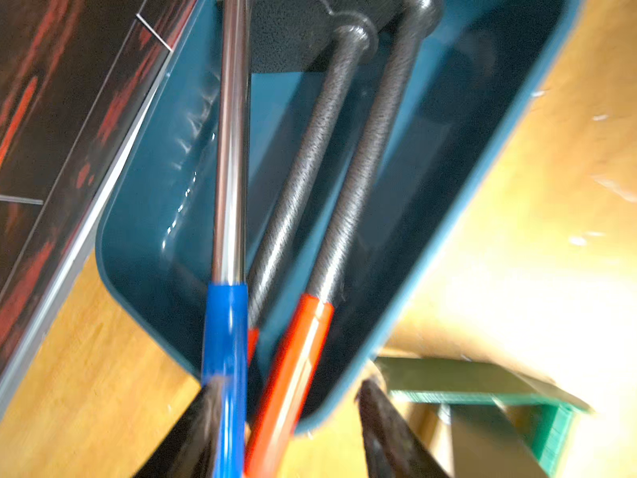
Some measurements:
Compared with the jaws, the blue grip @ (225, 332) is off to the left.
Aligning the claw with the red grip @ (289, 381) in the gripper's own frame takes 0.6 centimetres right and 6.5 centimetres down.
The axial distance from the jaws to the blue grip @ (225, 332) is 5.4 centimetres.
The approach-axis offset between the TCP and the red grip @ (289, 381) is 5.3 centimetres.
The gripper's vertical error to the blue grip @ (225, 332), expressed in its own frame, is 2.7 centimetres down.
